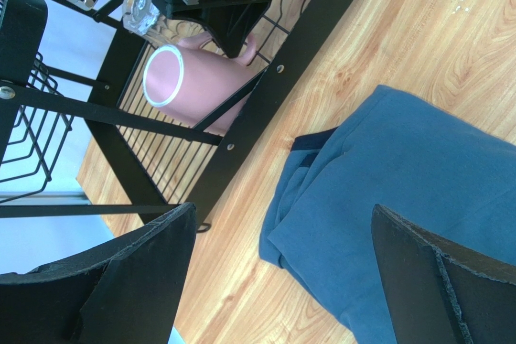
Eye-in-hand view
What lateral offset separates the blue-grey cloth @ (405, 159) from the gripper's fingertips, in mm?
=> 97 mm to the right
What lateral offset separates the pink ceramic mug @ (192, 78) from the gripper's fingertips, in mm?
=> 87 mm to the left
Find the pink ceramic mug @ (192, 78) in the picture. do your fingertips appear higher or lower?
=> lower
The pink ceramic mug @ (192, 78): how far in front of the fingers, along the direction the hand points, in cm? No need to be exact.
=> 17 cm
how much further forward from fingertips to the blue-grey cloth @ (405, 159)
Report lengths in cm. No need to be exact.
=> 9 cm
